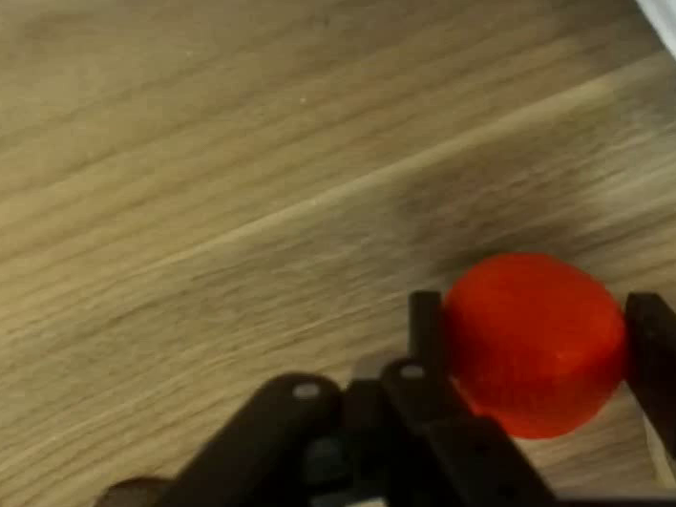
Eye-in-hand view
**How far away does pixel column 85, row 191 sit from the point where this was shot? In centimetres, please.**
I'd estimate 18 centimeters.

**How long would a straight line from pixel column 548, row 63 to pixel column 300, row 64 be? In centimetres, please.**
It comes to 6 centimeters.

**Pixel column 548, row 63 is how far from the camera? In centimetres, please.**
I'd say 16 centimeters.

**Which would the camera see as farther away: pixel column 58, row 432 or pixel column 626, row 190?**
Pixel column 58, row 432 is farther.

**Along the viewing direction, how far away is pixel column 300, row 64? In centimetres, please.**
The camera is 16 centimeters from pixel column 300, row 64.

**What's the camera depth reading for pixel column 649, row 241? In centimetres, please.**
Somewhere near 18 centimeters.

